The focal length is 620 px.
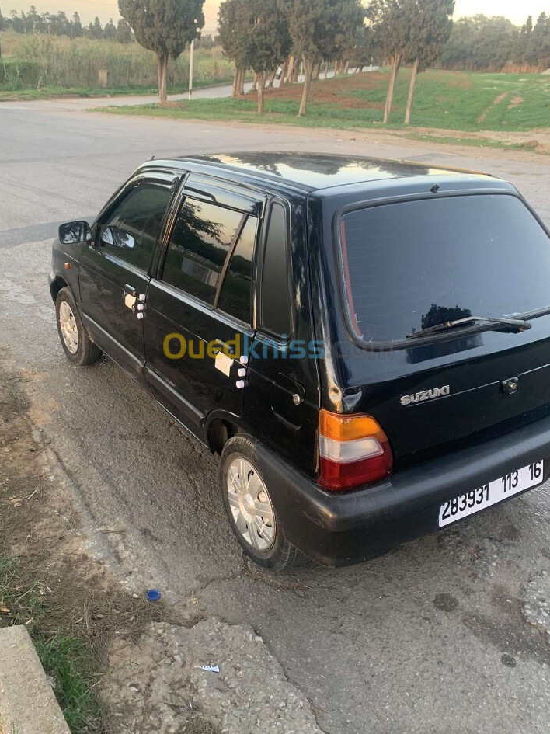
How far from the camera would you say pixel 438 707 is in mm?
2247

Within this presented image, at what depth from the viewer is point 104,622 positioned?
2.55m

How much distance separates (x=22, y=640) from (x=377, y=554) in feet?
4.38

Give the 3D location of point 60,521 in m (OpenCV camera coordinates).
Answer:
(-1.08, 0.78, 3.16)

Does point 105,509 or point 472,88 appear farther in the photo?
point 472,88

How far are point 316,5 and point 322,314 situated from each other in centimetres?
3054

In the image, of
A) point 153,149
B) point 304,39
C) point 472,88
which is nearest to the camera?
point 153,149

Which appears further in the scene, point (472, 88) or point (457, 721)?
point (472, 88)

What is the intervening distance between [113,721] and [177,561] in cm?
82

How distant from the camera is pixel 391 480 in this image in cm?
240

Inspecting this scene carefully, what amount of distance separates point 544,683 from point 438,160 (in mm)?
15006

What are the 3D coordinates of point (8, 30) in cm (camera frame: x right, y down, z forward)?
(-2606, -3284, 5979)

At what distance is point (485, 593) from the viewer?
2732 mm

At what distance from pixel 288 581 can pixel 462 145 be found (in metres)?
19.0

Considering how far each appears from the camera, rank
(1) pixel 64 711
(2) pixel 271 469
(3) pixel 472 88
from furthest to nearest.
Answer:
(3) pixel 472 88 > (2) pixel 271 469 > (1) pixel 64 711

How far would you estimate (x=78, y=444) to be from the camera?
385 cm

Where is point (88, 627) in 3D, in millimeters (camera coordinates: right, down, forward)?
(-743, 1034, 2513)

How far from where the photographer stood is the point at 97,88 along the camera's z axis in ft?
152

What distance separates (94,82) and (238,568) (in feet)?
170

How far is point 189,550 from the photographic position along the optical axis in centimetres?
300

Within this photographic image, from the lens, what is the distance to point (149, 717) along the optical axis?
2193mm

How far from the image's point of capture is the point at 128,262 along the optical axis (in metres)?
3.72

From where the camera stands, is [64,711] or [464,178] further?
[464,178]
